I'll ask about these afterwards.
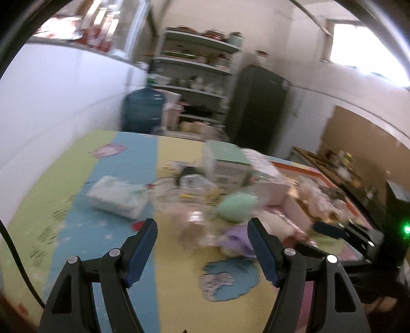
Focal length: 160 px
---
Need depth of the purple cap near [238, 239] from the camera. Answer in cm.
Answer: 15.6 centimeters
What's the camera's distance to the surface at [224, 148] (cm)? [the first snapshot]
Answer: 28.4 centimeters
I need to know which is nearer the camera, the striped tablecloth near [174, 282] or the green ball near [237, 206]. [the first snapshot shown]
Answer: the striped tablecloth
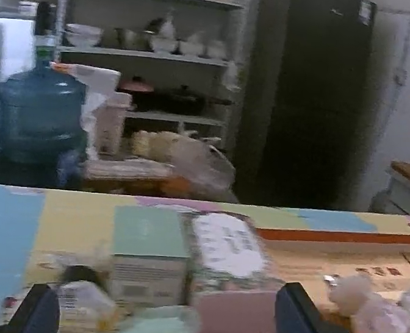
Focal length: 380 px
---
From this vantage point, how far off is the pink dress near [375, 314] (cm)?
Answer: 30.7 centimeters
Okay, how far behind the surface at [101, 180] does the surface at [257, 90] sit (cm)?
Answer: 111.5 centimeters
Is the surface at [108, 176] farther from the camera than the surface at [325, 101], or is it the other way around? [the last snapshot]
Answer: the surface at [325, 101]
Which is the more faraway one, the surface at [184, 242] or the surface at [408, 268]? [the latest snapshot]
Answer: the surface at [408, 268]
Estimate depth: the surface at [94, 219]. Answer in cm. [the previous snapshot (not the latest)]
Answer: 16.4 centimeters
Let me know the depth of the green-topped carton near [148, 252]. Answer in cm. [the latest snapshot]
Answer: 29.4 centimeters
